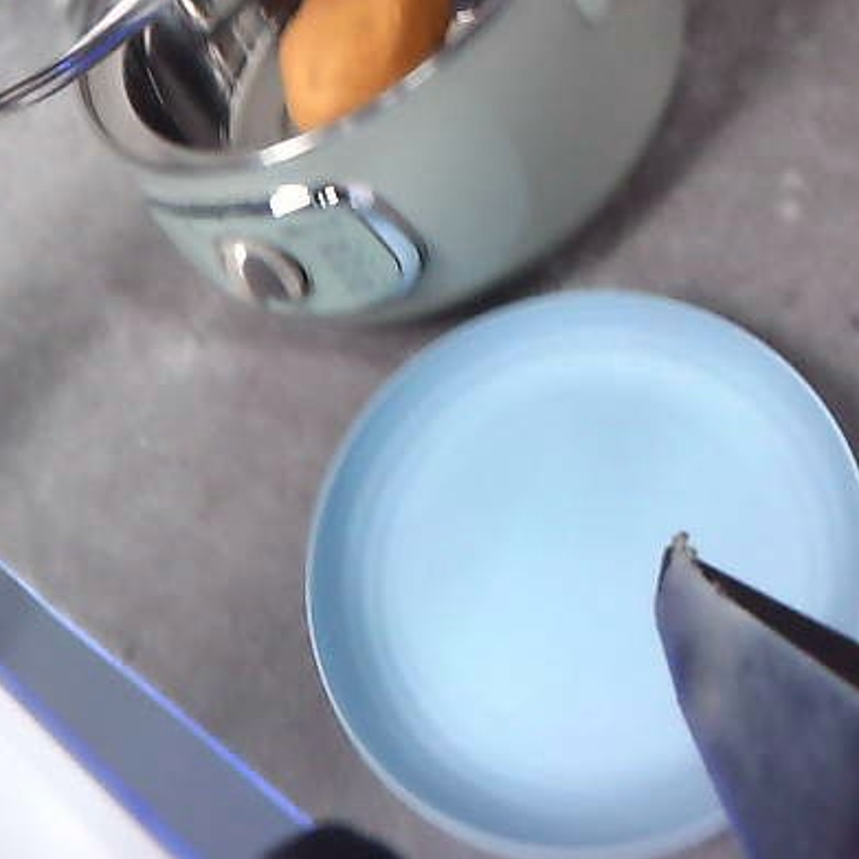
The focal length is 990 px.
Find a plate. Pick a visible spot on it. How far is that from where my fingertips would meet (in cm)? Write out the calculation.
Where the fingertips would meet: pixel (315, 572), depth ≈ 13.4 cm
Plate: pixel (598, 561), depth ≈ 36.0 cm
Forward = object depth − fingertip depth = 36.0 − 13.4 = 22.6 cm
Right of the fingertips ≈ 10.2 cm
Down from the fingertips ≈ 3.9 cm
Total distance = √(forward² + right² + down²) = √(22.6² + 10.2² + 3.9²) = 25.1 cm
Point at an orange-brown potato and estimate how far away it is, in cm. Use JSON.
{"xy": [365, 31], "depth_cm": 40.6}
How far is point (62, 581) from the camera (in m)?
0.50
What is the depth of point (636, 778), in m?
0.32
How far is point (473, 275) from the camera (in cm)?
39.9
